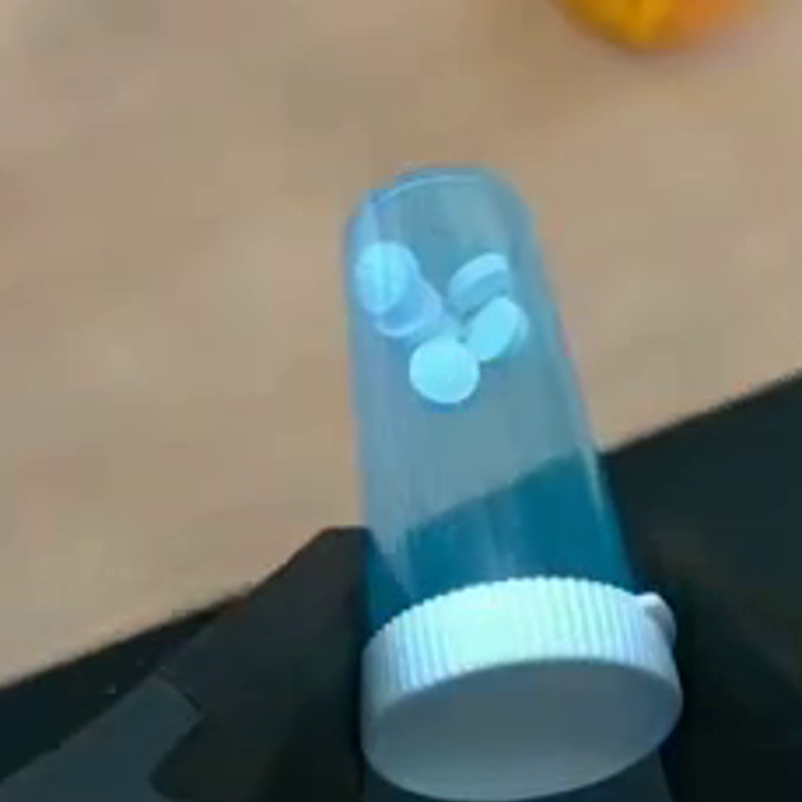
Is the breadth of the white cap at (523,691) smaller than 10 millimeters? Answer yes or no.
no

How far from the camera would you say the white cap at (523,691) is in mm?
84

